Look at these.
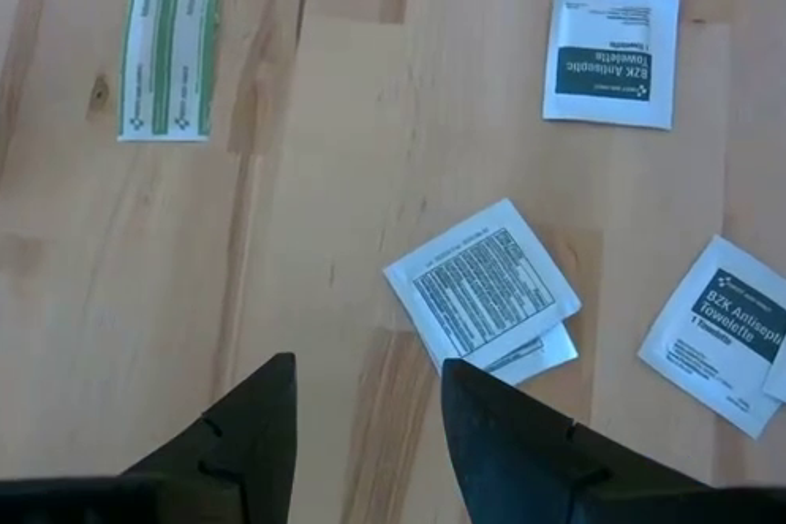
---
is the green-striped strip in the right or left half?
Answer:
Left
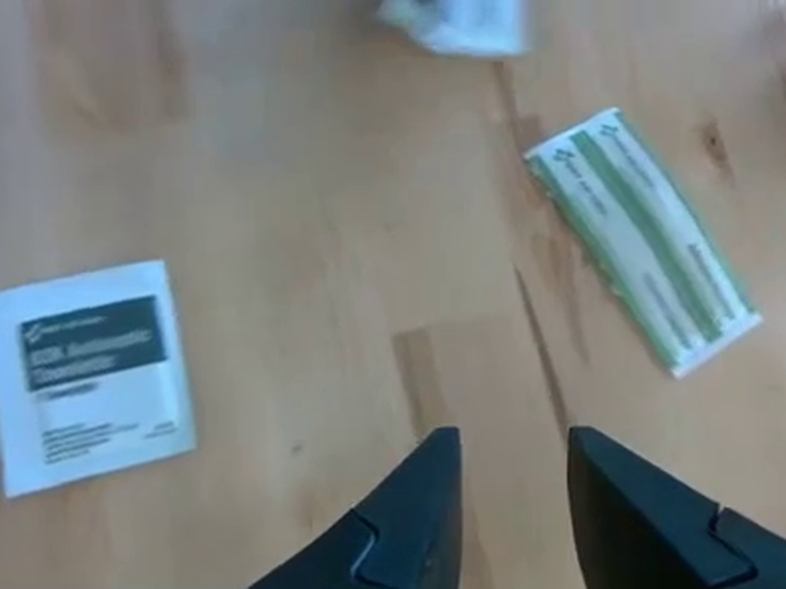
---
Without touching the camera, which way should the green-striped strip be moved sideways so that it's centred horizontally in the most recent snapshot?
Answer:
Left
